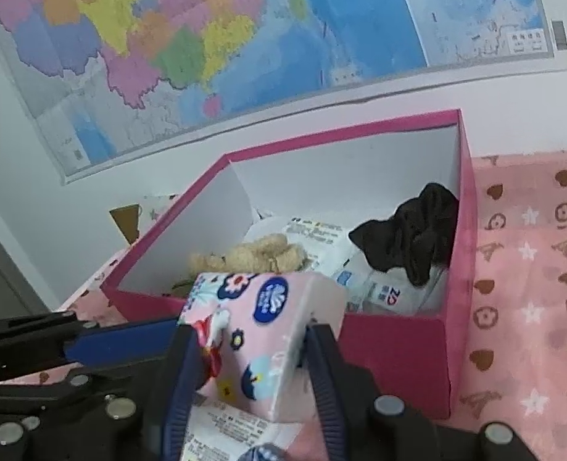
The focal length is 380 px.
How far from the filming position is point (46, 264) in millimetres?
1192

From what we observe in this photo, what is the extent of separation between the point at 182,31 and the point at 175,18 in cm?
2.0

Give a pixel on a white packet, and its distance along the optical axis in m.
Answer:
[229,429], 0.250 m

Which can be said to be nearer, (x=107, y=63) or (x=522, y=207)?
(x=522, y=207)

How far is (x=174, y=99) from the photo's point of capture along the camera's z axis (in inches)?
19.34

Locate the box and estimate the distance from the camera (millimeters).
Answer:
[389, 348], 184 millimeters

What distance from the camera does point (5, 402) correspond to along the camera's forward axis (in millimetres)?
91

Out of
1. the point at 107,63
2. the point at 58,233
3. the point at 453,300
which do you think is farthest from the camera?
the point at 58,233

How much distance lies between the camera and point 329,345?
10.5cm

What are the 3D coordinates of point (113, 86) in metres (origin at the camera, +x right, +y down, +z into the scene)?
(-0.263, -0.231, 0.527)

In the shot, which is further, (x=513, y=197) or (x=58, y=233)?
(x=58, y=233)

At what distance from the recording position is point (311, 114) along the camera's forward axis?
1.391ft

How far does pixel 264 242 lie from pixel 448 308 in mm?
203

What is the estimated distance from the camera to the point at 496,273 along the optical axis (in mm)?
290

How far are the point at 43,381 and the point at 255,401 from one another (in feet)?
1.408

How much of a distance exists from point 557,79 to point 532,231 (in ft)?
0.491

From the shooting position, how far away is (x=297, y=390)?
0.376 feet

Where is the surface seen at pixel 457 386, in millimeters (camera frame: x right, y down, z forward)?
(119, 103, 220)

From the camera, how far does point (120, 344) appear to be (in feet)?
0.506
